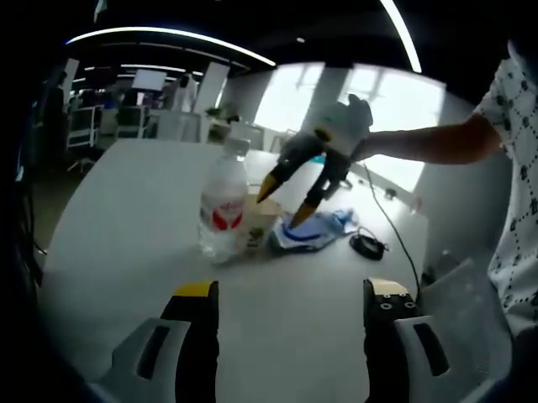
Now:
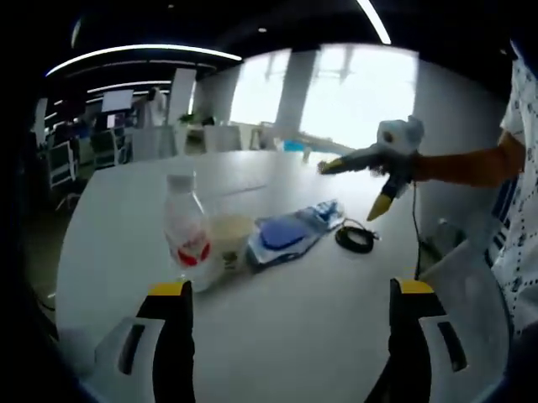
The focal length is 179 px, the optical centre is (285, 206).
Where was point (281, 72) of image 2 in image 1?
[311, 84]
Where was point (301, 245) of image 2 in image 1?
[319, 241]
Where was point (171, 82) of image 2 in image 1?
[203, 74]
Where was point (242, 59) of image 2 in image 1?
[276, 65]
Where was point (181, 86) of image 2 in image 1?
[213, 80]
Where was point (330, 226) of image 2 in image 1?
[346, 231]
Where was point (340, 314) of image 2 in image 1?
[351, 307]
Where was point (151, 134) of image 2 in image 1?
[178, 119]
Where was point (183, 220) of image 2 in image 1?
[229, 181]
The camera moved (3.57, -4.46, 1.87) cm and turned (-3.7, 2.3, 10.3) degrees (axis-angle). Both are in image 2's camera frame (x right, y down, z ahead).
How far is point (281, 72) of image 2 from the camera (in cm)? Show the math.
Match in image 1: (311, 84)
Lens distortion: too large to triangulate
Depth by eye ≈ 278.1 cm
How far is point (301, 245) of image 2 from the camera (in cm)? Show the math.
Match in image 1: (319, 241)
Lens distortion: small
Corrected for the turn = (319, 241) rotated by (3.7, -2.3, -10.3) degrees = (316, 223)
Parallax in y = 223 - 245 = -22 px
Pixels from centre = 223 - 206 = 17 px
Depth = (focal length × move down - pixels from centre × move ahead) / parallax = (179 × (-4.46) - 17 × 1.87) / (-22) = (-798.34 - 31.79) / (-22) = -830.13 / (-22) = 37.7 cm
